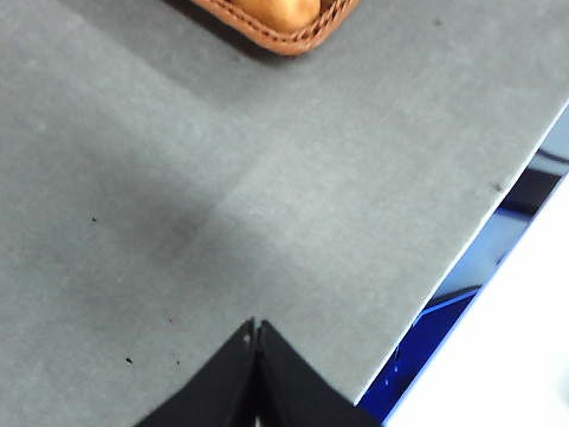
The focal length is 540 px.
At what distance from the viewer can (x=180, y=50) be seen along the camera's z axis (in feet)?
1.632

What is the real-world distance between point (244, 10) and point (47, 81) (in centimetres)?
19.5

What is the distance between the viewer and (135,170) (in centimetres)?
45.9

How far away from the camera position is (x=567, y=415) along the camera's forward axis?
387mm

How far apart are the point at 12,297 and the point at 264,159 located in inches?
9.30

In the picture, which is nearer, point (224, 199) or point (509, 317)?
point (509, 317)

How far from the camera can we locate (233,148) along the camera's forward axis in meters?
0.463

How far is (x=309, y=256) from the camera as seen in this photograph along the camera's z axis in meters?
0.430

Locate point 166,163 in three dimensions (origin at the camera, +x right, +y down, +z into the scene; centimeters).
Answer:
(-10.2, -4.3, 46.0)

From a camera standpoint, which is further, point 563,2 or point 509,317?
point 563,2

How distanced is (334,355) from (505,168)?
20.6 cm

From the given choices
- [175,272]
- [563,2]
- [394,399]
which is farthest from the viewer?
[563,2]

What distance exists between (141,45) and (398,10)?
0.781ft

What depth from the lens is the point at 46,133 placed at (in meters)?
0.475

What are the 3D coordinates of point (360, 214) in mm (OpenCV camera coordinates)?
(61, 1, 440)

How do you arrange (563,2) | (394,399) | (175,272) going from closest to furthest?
1. (394,399)
2. (175,272)
3. (563,2)

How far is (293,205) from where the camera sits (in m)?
0.444

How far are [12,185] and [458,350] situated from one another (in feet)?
1.282

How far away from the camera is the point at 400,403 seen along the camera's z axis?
393mm

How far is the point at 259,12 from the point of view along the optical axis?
1.456 feet

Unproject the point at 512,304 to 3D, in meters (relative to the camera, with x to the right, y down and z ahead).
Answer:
(0.171, 0.069, 0.414)

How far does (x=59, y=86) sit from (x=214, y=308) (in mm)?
255
